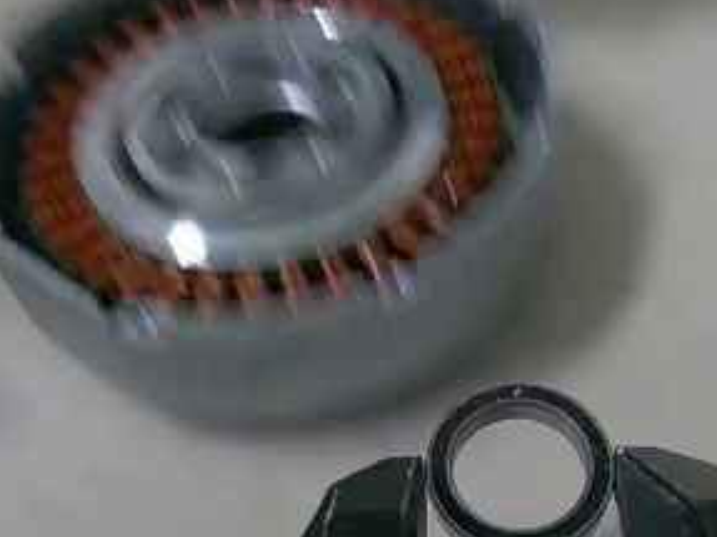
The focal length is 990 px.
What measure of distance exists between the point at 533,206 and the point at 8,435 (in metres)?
0.08

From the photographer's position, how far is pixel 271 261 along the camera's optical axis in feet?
0.43

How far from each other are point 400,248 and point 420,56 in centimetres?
3.6

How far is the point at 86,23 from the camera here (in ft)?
0.54

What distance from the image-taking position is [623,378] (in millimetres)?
138

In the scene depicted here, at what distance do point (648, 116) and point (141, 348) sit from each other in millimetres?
94

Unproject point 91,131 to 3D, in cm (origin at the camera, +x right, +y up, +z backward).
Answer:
(-3.9, 2.0, -15.0)

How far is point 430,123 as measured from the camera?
14.4 cm

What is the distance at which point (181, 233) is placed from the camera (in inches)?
5.39

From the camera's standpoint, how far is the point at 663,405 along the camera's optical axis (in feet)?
0.44

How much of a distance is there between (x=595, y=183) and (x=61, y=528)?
97 mm

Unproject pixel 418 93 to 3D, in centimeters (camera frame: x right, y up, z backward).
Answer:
(0.9, 2.5, -14.8)

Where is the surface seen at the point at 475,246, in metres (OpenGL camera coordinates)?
(0.015, 0.003, -0.130)

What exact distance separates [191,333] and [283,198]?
0.03 m

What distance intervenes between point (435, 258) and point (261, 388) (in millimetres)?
29

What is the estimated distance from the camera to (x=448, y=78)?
151mm

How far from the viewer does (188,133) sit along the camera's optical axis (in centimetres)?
14.8

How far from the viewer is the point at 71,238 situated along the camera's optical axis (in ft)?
0.46
